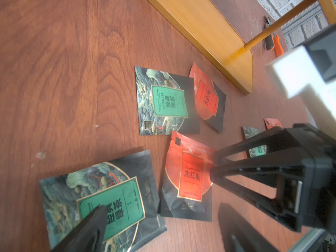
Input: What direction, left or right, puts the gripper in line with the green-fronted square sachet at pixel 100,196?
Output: left
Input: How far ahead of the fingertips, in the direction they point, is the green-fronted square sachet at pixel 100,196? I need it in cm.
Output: 2.1
